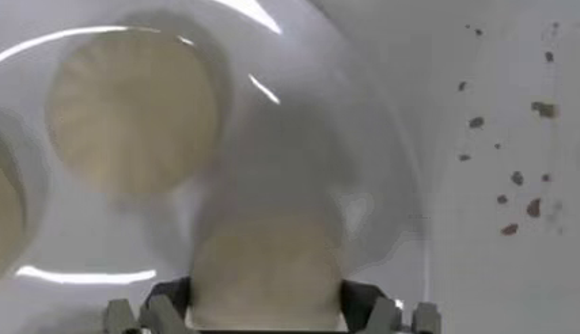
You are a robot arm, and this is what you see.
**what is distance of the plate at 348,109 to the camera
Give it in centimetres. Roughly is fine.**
24

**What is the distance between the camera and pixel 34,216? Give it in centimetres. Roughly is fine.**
22

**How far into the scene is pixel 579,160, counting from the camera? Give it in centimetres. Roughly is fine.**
28

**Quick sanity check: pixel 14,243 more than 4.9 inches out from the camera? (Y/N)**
Y

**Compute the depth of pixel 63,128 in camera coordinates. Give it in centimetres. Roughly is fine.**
21

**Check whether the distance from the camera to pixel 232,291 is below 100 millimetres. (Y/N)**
N

